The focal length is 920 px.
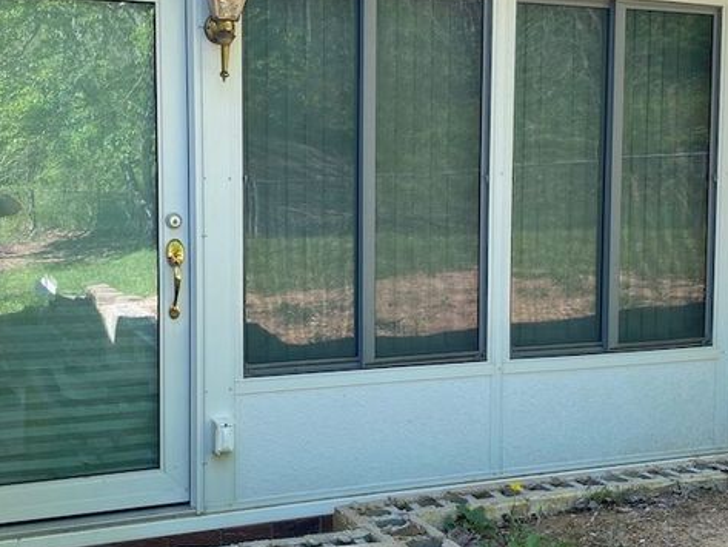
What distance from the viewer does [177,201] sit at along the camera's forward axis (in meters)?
3.09

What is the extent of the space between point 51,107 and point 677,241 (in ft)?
8.58

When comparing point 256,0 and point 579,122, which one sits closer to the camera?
point 256,0

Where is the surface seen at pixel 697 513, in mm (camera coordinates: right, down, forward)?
(1184, 851, 3358)

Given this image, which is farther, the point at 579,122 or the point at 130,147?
the point at 579,122

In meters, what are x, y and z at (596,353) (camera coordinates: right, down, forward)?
(0.95, 0.33, 3.84)

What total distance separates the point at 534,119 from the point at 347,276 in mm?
996

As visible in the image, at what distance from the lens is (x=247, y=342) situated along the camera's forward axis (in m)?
3.26

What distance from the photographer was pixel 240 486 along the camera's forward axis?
3.24 metres

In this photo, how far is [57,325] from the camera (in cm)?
300

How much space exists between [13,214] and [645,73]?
2562mm

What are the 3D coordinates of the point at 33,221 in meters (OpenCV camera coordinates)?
(-1.07, -0.17, 2.92)

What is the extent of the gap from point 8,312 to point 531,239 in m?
2.00

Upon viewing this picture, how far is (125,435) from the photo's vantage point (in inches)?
123

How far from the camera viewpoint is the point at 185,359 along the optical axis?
3.15 meters

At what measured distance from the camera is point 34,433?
299cm

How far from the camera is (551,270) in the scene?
148 inches

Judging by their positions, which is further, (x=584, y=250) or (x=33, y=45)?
(x=584, y=250)

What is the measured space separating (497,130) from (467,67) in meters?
0.27

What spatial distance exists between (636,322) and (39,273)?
2.43 metres

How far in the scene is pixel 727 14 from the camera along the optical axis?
395cm
